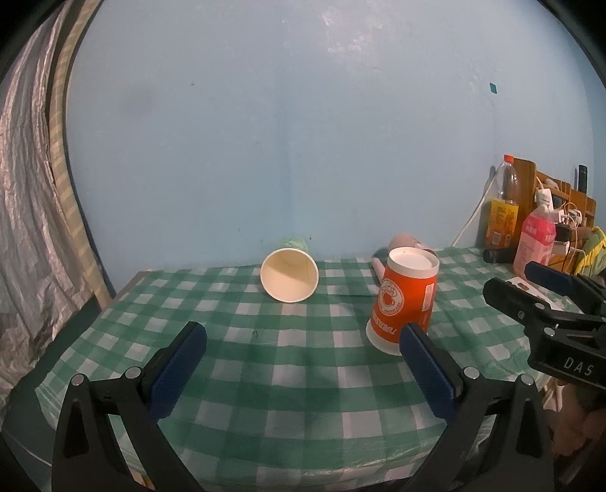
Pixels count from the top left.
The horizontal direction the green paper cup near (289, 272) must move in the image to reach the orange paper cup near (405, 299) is right.
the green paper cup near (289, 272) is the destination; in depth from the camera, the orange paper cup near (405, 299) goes farther
